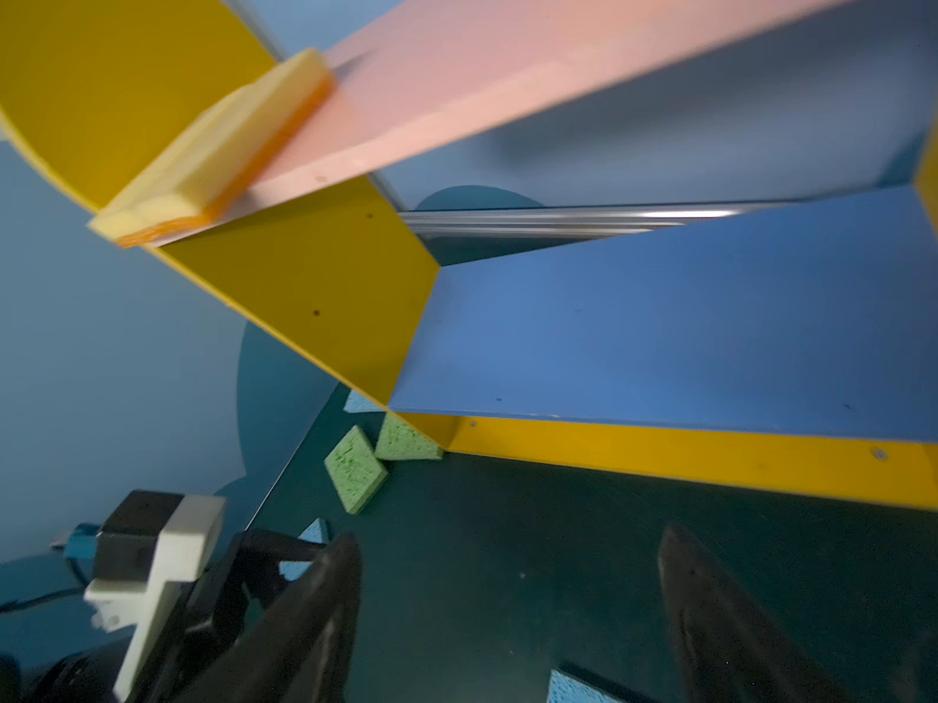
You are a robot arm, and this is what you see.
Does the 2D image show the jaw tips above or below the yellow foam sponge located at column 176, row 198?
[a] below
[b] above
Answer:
[a]
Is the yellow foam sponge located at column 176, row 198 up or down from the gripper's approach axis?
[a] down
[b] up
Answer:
[b]
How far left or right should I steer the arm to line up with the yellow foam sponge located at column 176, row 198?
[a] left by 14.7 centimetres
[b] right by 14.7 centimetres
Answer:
[a]
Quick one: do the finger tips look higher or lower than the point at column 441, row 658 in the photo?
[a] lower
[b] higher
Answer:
[b]
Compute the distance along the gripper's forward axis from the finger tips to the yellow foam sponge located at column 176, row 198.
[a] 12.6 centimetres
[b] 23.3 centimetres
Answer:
[a]
